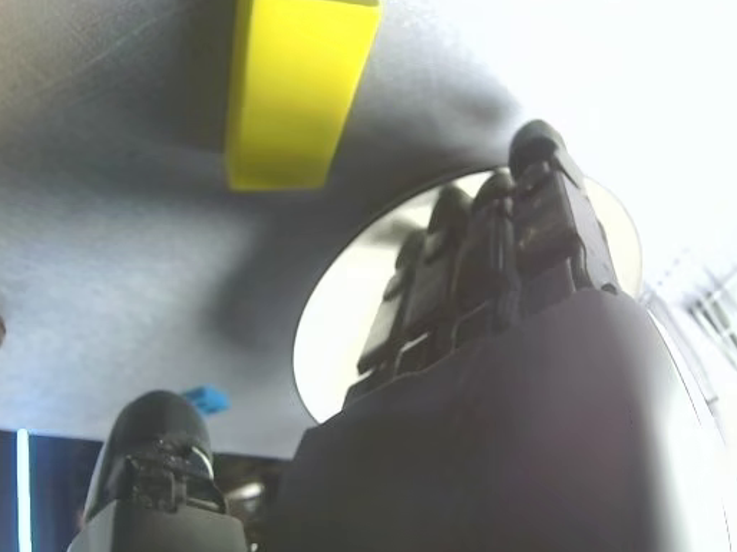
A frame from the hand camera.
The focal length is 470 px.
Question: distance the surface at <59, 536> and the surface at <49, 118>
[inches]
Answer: 22.0in

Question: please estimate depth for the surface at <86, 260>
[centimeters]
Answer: 17.5cm

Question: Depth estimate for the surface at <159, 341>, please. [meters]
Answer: 0.247m

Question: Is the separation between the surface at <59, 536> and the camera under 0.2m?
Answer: No

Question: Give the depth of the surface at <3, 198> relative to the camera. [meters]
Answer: 0.139m

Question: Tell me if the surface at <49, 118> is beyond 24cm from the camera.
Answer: No

